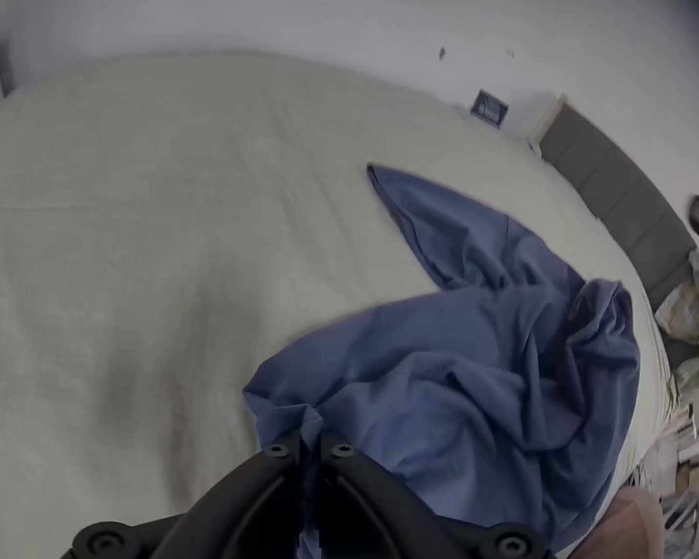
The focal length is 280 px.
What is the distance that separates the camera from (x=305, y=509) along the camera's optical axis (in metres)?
0.076

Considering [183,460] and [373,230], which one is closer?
[183,460]

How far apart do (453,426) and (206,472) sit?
157 mm

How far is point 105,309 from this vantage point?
0.132 meters

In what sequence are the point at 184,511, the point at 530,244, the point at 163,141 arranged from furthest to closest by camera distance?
1. the point at 530,244
2. the point at 163,141
3. the point at 184,511

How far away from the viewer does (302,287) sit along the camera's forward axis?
0.192 meters

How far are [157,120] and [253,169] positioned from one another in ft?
0.601

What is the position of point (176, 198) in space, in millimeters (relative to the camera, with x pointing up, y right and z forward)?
(73, -143, 202)

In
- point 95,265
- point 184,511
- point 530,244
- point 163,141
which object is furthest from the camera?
point 530,244

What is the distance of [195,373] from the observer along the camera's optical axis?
135 millimetres

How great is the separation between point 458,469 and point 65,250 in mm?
329

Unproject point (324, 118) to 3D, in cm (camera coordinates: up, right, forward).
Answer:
(24.5, -3.0, 38.4)

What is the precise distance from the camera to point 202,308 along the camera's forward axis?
158mm

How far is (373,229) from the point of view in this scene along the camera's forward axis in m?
0.255

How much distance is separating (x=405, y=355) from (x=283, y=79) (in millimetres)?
595

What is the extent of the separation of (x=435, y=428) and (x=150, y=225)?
0.253 metres

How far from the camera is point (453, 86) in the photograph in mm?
904

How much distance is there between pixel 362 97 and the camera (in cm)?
54.3

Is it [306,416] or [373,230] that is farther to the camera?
[373,230]

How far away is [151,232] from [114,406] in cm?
13.1

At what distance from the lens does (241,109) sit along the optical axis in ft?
1.095

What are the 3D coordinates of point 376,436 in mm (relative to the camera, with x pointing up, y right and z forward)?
(-81, 16, 130)

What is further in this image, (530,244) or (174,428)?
(530,244)
